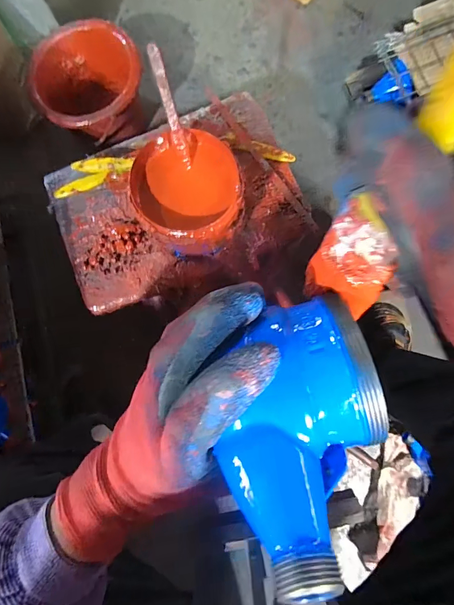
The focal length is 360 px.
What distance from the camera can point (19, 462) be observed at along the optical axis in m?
0.584

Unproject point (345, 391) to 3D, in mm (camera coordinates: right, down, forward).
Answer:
(50, 37, 149)

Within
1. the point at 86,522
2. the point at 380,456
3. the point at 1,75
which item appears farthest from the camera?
the point at 1,75

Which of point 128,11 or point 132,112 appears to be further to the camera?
point 128,11

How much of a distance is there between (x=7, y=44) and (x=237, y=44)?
49.8cm

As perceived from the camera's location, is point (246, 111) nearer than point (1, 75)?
Yes

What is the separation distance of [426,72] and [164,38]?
0.614 m

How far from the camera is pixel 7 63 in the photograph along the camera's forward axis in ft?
2.463

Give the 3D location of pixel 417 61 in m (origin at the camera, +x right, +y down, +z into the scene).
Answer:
(0.306, -0.388, 0.573)

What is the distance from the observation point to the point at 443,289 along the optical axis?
128 mm

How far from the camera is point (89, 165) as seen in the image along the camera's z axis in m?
0.567

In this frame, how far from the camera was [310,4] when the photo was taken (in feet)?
2.779

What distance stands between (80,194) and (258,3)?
26.66 inches

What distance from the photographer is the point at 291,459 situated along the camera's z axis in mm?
147

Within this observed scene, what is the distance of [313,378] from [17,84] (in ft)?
3.126

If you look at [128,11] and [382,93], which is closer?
[382,93]

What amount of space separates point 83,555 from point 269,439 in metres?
0.145

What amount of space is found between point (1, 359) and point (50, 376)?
113 millimetres

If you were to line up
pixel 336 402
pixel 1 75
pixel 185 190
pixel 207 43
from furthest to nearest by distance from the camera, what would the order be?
1. pixel 207 43
2. pixel 1 75
3. pixel 185 190
4. pixel 336 402

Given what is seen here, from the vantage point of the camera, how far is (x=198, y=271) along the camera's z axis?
558 millimetres

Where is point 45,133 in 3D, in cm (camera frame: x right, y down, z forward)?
(-44.4, -41.3, 87.0)

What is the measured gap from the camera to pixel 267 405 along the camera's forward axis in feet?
0.494

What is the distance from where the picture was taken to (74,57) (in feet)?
2.382
